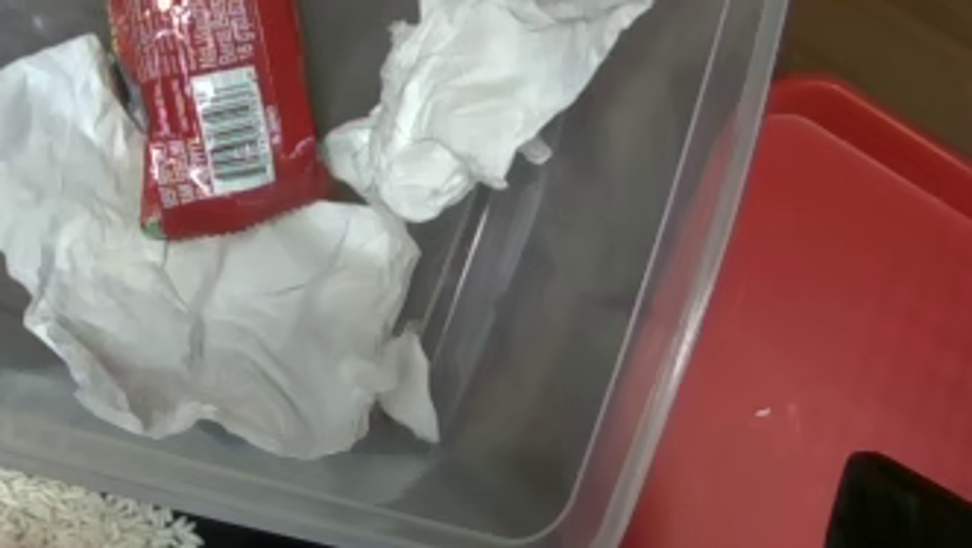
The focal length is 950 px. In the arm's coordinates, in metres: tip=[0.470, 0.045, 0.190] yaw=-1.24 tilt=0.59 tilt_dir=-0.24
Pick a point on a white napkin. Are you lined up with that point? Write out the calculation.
White napkin: pixel (229, 332)
Going straight down, the gripper lands at: (160, 314)
Error right in the image: about 0.020 m
Error up in the image: about -0.006 m
Image right, in the arm's axes = (cos(yaw), sin(yaw)) = (cos(-1.24), sin(-1.24)) = (0.325, -0.946)
Image up, in the arm's axes = (-sin(yaw), cos(yaw)) = (0.946, 0.325)
Move = error right * image right + error up * image up = 0.020 * (0.325, -0.946) + (-0.006) * (0.946, 0.325) = (0.001, -0.021) m
New position = tip + move = (0.470, 0.045) + (0.001, -0.021) = (0.471, 0.024) m
Length of the move = sqrt(0.001^2 + (-0.021)^2) = 0.021 m
Lined up (within 0.02 m)? 0.021 >= 0.02, so no
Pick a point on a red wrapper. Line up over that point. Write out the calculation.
Red wrapper: pixel (203, 1)
Going straight down, the gripper lands at: (160, 314)
Error right in the image: about 0.009 m
Error up in the image: about 0.082 m
Image right, in the arm's axes = (cos(yaw), sin(yaw)) = (cos(-1.24), sin(-1.24)) = (0.325, -0.946)
Image up, in the arm's axes = (-sin(yaw), cos(yaw)) = (0.946, 0.325)
Move = error right * image right + error up * image up = 0.009 * (0.325, -0.946) + 0.082 * (0.946, 0.325) = (0.080, 0.018) m
New position = tip + move = (0.470, 0.045) + (0.080, 0.018) = (0.550, 0.063) m
Length of the move = sqrt(0.080^2 + 0.018^2) = 0.082 m
Lined up before moving (within 0.02 m)? 0.082 >= 0.02, so no
